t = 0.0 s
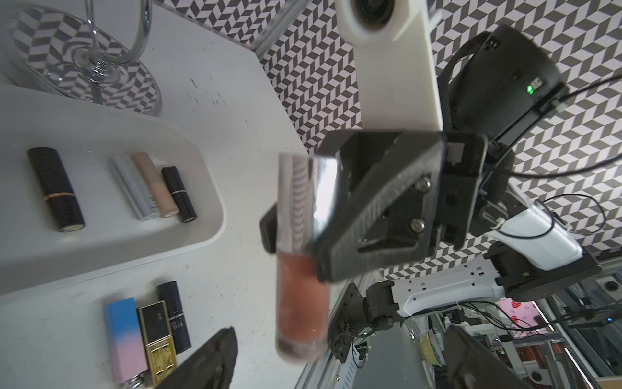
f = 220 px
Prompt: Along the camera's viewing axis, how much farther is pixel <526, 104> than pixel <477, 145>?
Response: Around 0.042 meters.

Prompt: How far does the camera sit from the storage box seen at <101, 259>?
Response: Around 0.237 meters.

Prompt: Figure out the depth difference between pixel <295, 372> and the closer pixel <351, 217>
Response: Around 0.296 meters.

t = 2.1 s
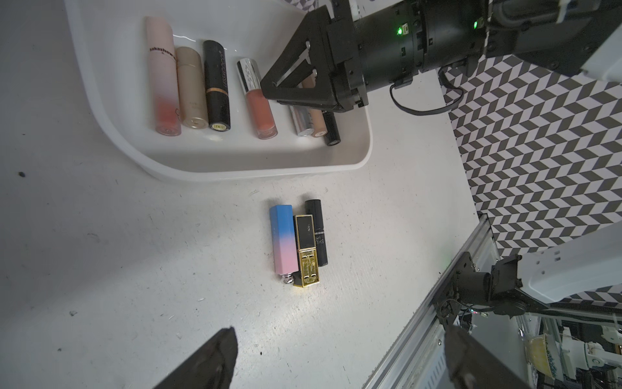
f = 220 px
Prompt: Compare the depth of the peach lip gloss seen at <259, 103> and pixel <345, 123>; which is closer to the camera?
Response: The peach lip gloss seen at <259, 103>.

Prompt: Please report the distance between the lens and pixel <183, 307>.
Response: Around 0.192 meters.

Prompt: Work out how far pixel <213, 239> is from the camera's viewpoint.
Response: Around 0.215 meters.

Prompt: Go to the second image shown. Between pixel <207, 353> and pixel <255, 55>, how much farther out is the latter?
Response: Around 0.192 meters.

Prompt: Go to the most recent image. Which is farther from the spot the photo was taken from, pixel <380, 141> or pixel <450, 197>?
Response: Pixel <450, 197>.

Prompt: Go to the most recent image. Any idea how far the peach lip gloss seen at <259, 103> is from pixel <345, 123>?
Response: Around 0.118 meters.

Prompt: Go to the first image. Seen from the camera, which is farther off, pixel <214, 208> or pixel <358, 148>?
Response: Pixel <214, 208>.

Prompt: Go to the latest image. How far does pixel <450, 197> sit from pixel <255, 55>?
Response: Around 0.515 meters.

